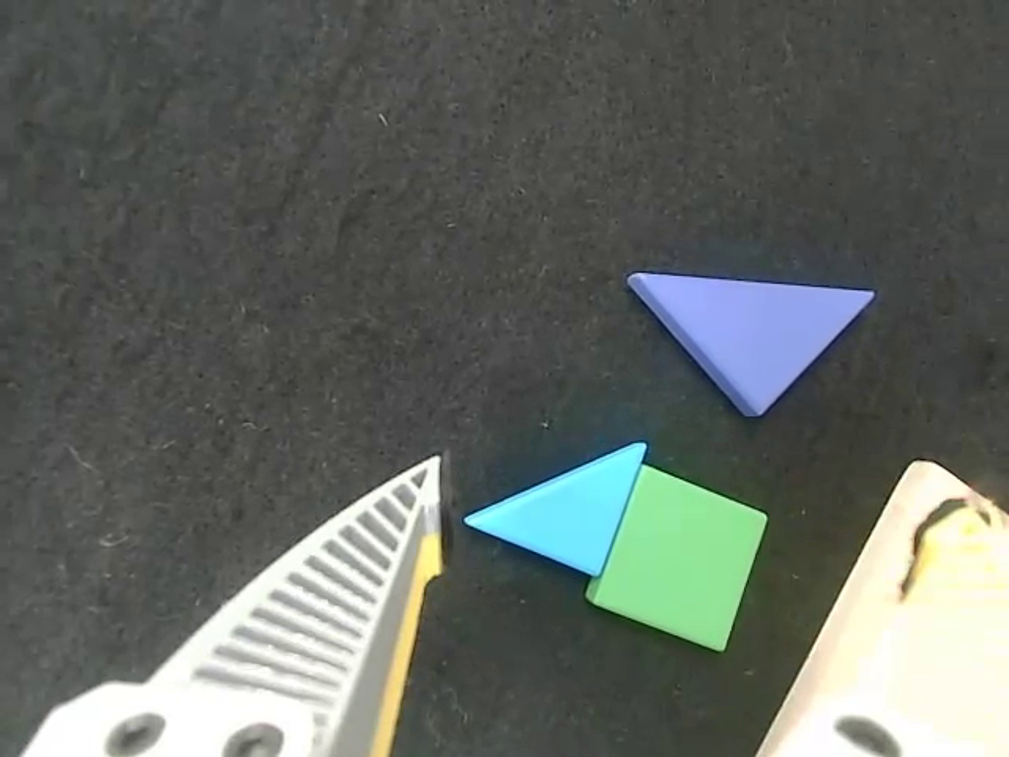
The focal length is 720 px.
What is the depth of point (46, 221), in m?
0.161
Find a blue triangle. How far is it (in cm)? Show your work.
Pixel: (754, 335)
Opposite edges: (741, 410), (751, 282)
Size in pixels = √((751 − 741)² + (410 − 282)²) = 128 px
Physical size ≈ 3.2 cm
Depth = focal length × physical size / size in pixels = 720 × 3.2 / 128 = 18.0 cm
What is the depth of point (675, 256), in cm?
18.5
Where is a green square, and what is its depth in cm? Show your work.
Pixel: (673, 576)
Opposite edges: (653, 624), (706, 491)
Size in pixels = √((706 − 653)² + (624 − 491)²) = 143 px
Physical size ≈ 3.3 cm
Depth = focal length × physical size / size in pixels = 720 × 3.3 / 143 = 16.6 cm
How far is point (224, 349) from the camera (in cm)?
16.5
